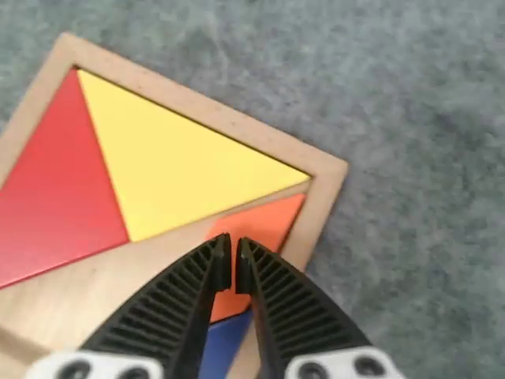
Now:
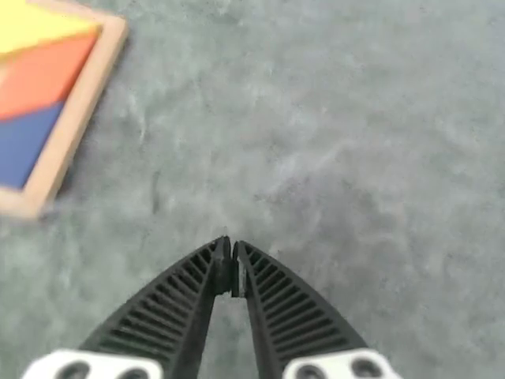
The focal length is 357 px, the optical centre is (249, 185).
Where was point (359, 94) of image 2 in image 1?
out of view
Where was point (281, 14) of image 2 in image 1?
out of view
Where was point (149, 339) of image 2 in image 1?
on the gripper
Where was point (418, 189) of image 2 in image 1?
out of view
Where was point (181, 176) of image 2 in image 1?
out of view
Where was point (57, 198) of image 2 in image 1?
out of view
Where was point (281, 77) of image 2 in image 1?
out of view
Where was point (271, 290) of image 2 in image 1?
on the gripper
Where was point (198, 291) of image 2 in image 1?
on the gripper
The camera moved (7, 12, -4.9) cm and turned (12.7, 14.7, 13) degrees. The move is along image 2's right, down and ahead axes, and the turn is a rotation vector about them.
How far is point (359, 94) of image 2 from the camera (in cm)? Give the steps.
Same point in image 1: out of view, so can't triangulate
Estimated depth ≈ 21.8 cm
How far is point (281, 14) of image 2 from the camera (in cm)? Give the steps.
Same point in image 1: out of view, so can't triangulate
Estimated depth ≈ 22.7 cm
